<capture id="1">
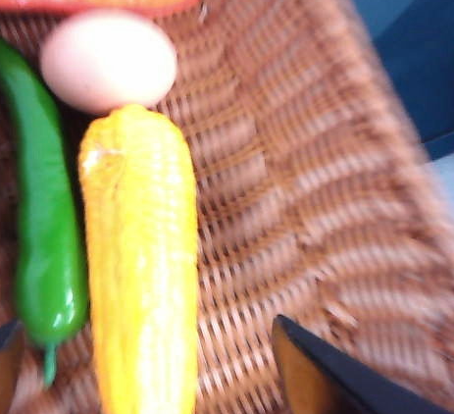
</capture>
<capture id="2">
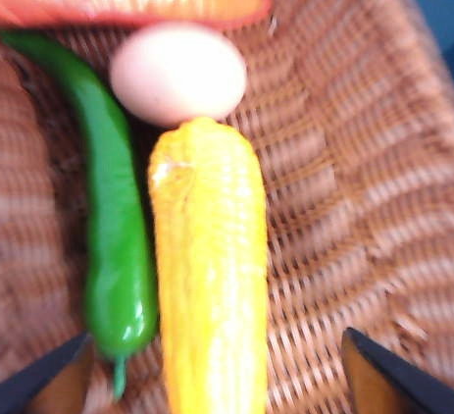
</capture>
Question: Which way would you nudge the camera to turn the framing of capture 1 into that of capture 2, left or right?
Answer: left

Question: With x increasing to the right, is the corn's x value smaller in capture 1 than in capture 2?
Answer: yes

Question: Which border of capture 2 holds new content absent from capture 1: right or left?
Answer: left

